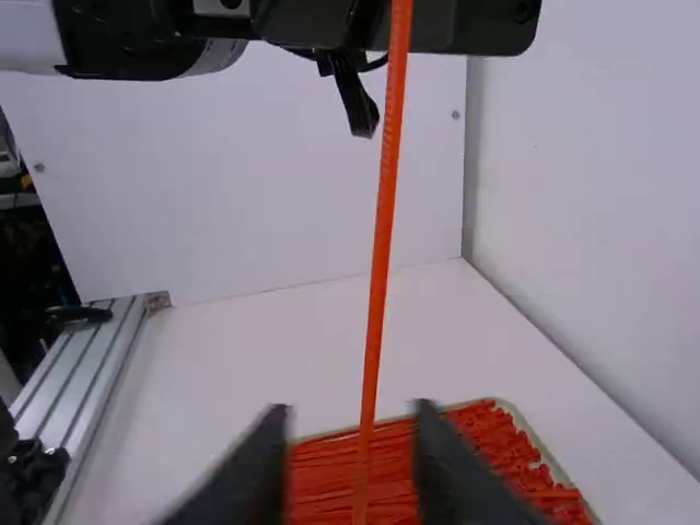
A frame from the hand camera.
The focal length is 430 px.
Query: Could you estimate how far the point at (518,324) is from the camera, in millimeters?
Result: Somewhere near 716 mm.
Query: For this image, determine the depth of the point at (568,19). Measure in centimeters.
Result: The camera is 55.5 cm from the point at (568,19).
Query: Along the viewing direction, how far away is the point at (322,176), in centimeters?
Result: 79.9 cm.
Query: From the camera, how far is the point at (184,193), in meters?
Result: 0.759 m.
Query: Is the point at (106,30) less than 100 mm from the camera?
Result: No
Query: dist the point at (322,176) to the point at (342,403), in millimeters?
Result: It's about 416 mm.
